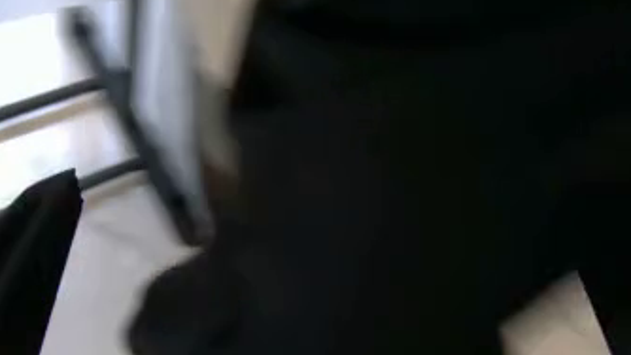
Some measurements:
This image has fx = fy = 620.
Operator: Give the depth of the surface at <68, 106> relative to the camera. (Unit: centimetres) Answer in a sentence.
Robot: It's 84.6 cm away.
Operator: How far is the surface at <119, 301> from where the picture was taken (centimetres)? Answer in a sentence.
Robot: The surface at <119, 301> sits about 74.8 cm away.
Operator: Quick check: how far is the surface at <119, 301> from the surface at <116, 150> (centimetres)? Tell me briefly.
Robot: Looks like 21.8 cm.
Operator: How far from the surface at <68, 106> is the surface at <59, 91> (centimetres)? Tell me briefly.
Robot: Estimated: 2.5 cm.
Operator: The surface at <59, 31> from the surface at <80, 144>, distance (centimetres)? Answer in a sentence.
Robot: That's roughly 20.0 cm.
